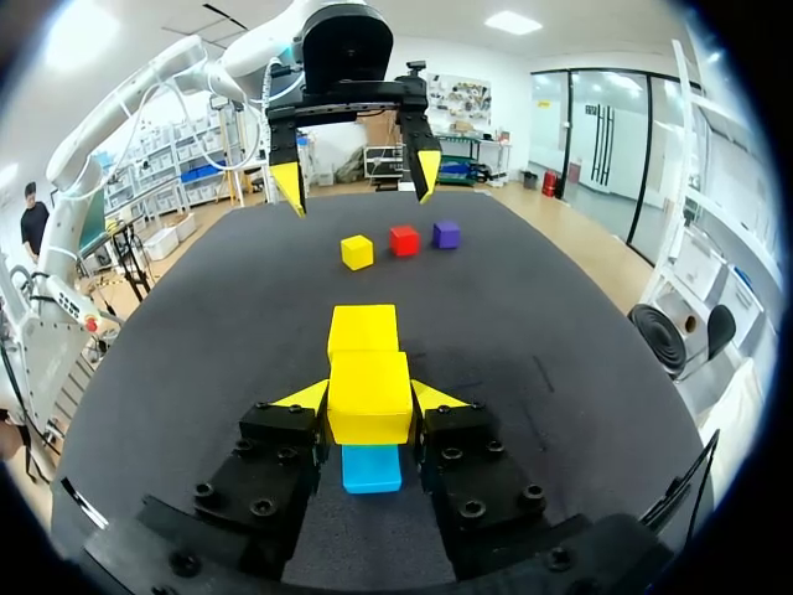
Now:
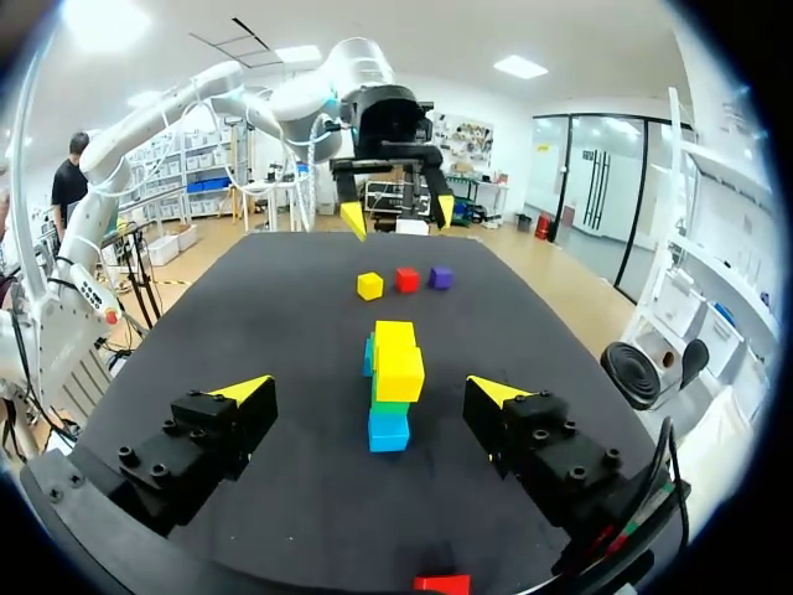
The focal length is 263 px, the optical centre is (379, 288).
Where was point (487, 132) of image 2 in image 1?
[484, 90]
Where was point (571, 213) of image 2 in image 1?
[577, 170]
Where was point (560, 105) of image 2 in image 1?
[558, 61]
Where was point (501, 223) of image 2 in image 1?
[506, 181]
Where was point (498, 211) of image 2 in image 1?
[503, 169]
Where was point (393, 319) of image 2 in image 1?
[385, 291]
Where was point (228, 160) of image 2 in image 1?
[219, 144]
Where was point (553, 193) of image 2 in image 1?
[557, 150]
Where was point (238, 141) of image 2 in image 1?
[228, 124]
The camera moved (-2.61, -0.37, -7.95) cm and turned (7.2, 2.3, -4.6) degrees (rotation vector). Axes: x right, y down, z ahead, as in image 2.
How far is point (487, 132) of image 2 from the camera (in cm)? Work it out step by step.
Match in image 1: (484, 90)
Lens distortion: too large to triangulate
Depth: about 384.3 cm
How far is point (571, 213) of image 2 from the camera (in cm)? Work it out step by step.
Match in image 1: (577, 170)
Lens distortion: too large to triangulate
Depth: about 329.4 cm
